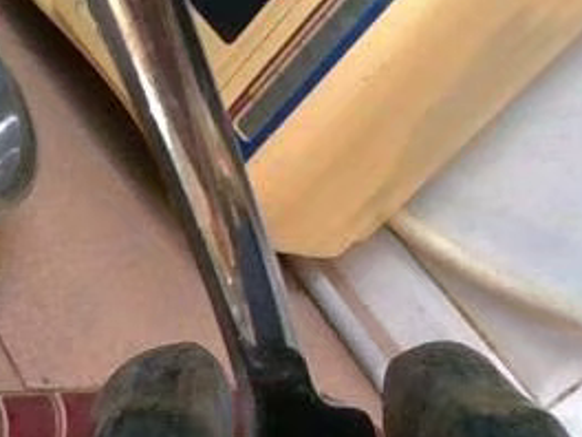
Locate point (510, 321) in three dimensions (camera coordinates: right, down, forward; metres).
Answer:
(0.101, 0.048, 0.416)

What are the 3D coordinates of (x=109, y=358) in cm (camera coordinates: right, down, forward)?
(-4.9, 3.8, 23.2)

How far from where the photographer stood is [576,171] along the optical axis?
41.5 cm

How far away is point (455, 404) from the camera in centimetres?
8.2

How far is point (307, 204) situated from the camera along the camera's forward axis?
0.318m

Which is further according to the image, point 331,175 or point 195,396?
point 331,175

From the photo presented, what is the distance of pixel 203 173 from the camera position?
9.2 cm

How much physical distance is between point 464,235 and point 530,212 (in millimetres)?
32

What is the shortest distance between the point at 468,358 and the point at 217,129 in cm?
3.6

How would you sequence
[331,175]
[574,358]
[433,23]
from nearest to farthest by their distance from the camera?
[433,23] → [331,175] → [574,358]

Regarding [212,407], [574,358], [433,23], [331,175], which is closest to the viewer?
[212,407]

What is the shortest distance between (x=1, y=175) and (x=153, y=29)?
0.131m

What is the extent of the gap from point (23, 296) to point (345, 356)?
175mm

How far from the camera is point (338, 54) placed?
0.287 metres

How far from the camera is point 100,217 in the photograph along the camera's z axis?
290 mm

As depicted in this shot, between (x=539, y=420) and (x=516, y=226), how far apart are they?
1.159 ft

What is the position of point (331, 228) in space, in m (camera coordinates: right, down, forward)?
(0.015, 0.005, 0.352)

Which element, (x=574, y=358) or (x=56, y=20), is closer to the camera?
(x=56, y=20)

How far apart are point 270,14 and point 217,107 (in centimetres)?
21.1

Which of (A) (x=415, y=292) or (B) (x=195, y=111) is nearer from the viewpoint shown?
(B) (x=195, y=111)

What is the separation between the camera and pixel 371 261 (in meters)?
0.446

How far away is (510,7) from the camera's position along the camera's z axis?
0.304m

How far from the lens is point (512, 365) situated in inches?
16.23
